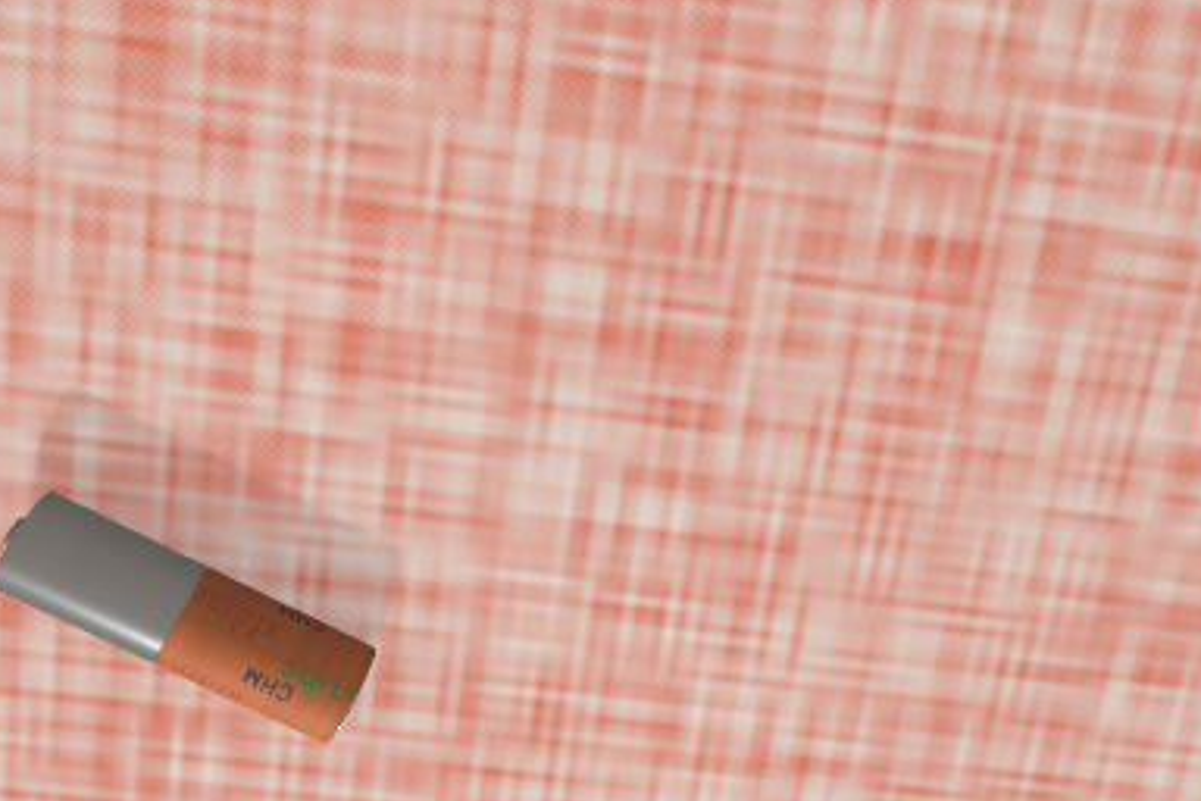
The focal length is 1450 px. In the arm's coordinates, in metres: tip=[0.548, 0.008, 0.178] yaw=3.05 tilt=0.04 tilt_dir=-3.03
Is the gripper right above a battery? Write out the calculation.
Battery: pixel (182, 614)
Spot straight below the gripper: (622, 292)
Gap right in the picture: about -0.060 m
Gap up in the picture: about -0.041 m
Picture right, in the arm's axes = (cos(yaw), sin(yaw)) = (cos(3.05), sin(3.05)) = (-0.996, 0.091)
Picture up, in the arm's axes = (-sin(yaw), cos(yaw)) = (-0.091, -0.996)
Move = gap right * picture right + gap up * picture up = -0.060 * (-0.996, 0.091) + (-0.041) * (-0.091, -0.996) = (0.063, 0.035) m
Target = tip + move = (0.548, 0.008) + (0.063, 0.035) = (0.611, 0.043) m
Length of the move = sqrt(0.063^2 + 0.035^2) = 0.072 m
Lined up (within 0.02 m)? 0.072 >= 0.02, so no
